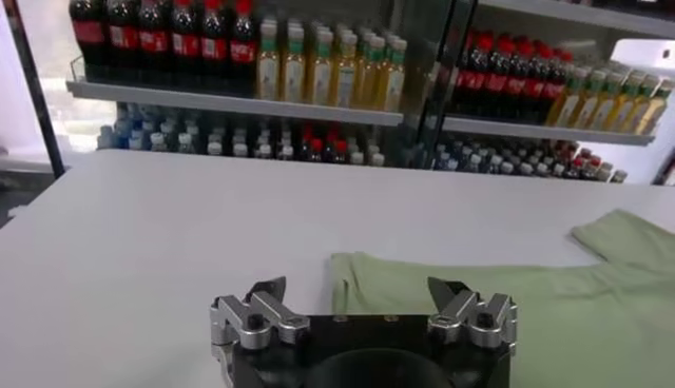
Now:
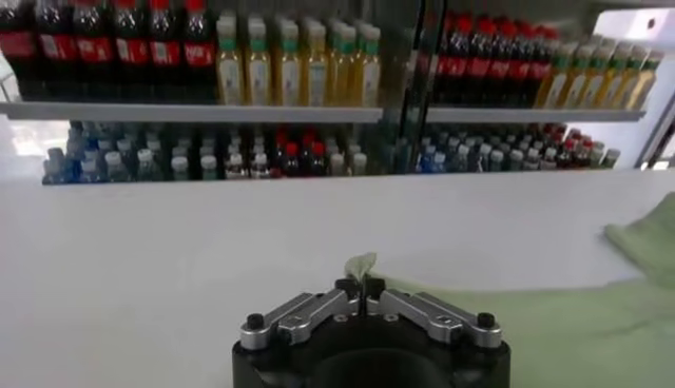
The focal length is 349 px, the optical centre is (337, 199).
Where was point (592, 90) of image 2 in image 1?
[602, 112]
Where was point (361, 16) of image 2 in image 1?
[389, 27]
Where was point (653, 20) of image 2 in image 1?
[668, 51]
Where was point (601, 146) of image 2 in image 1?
[610, 167]
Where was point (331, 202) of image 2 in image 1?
[358, 184]
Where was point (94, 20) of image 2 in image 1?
[156, 16]
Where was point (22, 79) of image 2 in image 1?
[89, 63]
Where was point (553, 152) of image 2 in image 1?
[561, 168]
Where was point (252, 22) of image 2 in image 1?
[292, 26]
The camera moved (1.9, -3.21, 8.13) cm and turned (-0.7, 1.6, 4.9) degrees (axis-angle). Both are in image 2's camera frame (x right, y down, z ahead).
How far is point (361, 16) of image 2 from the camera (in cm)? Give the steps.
Same point in image 1: (389, 27)
Lens distortion: small
With the camera's turn undone = (389, 27) rotated by (0.7, -1.6, -4.9) degrees = (364, 19)
Disparity in x = 364 - 361 = 3 px, too small to triangulate
Depth: about 112.6 cm
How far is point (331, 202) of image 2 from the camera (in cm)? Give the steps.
Same point in image 1: (358, 184)
Lens distortion: small
With the camera's turn undone = (358, 184) rotated by (0.7, -1.6, -4.9) degrees = (347, 178)
Disparity in y = 178 - 202 = -24 px
Pixels from centre = 178 - 199 = -21 px
Depth = (focal length * move down - pixels from centre * move ahead) / disparity = (349 * (-3.21) - (-21) * 8.13) / (-24) = (-1120.29 - (-170.73)) / (-24) = -949.56 / (-24) = 39.6 cm
